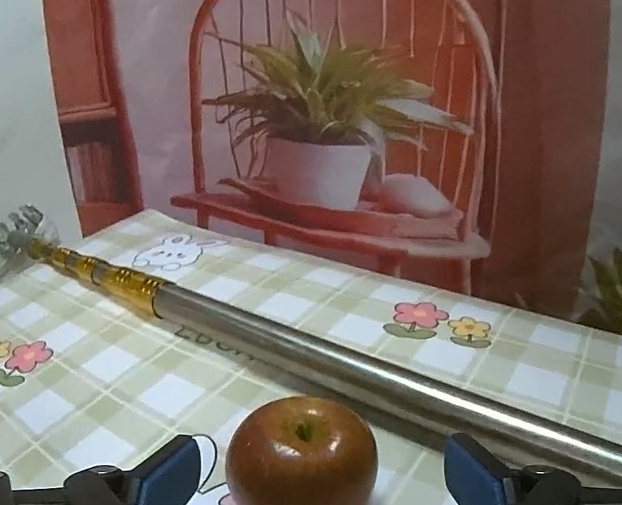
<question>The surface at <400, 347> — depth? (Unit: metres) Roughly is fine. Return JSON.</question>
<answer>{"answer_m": 0.35}</answer>
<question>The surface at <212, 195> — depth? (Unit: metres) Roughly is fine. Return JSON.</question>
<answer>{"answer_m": 0.76}</answer>
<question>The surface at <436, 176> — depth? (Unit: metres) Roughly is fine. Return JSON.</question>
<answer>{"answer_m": 0.58}</answer>
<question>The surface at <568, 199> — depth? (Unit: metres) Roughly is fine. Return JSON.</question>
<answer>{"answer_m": 0.51}</answer>
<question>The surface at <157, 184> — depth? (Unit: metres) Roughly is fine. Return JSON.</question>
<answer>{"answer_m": 0.80}</answer>
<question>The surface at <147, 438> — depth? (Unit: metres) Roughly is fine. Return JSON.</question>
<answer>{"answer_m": 0.28}</answer>
